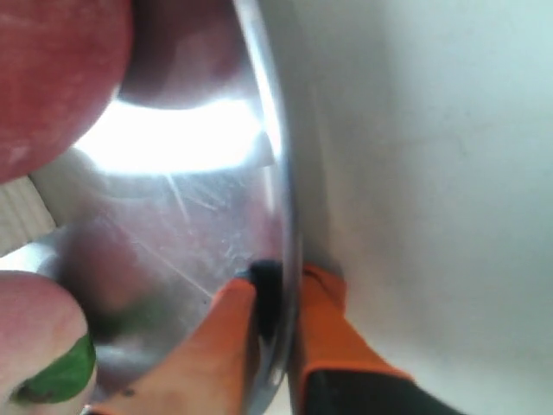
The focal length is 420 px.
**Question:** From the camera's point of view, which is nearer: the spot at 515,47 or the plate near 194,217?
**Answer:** The closer one is the spot at 515,47.

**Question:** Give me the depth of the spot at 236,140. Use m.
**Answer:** Estimated at 0.112 meters.

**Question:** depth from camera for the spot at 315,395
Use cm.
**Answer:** About 7.0 centimeters from the camera.

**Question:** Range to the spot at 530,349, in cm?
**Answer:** Maybe 9.6 centimeters.

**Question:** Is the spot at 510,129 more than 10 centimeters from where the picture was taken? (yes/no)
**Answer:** no

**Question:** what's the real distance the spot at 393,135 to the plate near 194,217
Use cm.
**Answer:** Just about 6.6 centimeters.

